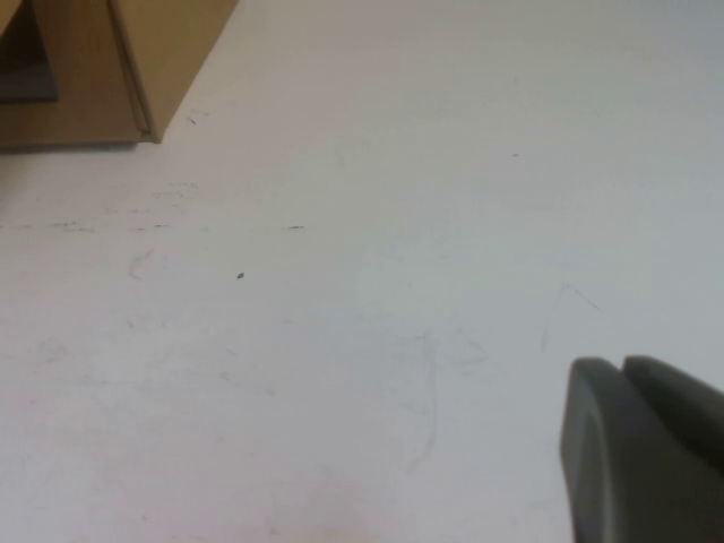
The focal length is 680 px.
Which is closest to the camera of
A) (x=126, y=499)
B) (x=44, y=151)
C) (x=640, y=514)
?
(x=640, y=514)

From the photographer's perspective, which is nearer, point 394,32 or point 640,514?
point 640,514

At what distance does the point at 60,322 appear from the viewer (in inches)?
12.61

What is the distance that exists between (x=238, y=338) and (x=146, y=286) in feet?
0.207

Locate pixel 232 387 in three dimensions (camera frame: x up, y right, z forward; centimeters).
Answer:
(-4.5, -5.0, 28.4)

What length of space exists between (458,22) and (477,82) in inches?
4.47

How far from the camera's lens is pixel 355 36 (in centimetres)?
56.1

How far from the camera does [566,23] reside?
1.825 feet

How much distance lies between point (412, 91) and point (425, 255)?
18.3cm

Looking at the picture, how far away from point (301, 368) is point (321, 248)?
3.23 inches

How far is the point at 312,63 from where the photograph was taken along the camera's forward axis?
525 millimetres

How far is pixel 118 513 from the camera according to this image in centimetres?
24.4

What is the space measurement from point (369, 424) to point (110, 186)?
0.236 m

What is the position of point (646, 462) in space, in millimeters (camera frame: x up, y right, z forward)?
(-21, 34, 81)

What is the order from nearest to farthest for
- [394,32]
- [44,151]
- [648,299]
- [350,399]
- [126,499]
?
[126,499] < [350,399] < [648,299] < [44,151] < [394,32]

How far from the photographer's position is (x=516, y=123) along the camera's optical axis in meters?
0.437

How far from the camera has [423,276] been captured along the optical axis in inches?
13.02

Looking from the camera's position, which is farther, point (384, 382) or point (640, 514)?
point (384, 382)

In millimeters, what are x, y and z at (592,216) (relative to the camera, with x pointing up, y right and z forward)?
(33, 125, 358)

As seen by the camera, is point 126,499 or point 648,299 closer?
point 126,499

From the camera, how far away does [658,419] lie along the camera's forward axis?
0.091 metres

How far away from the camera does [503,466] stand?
24.9 cm

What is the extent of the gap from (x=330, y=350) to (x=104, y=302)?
0.116 meters
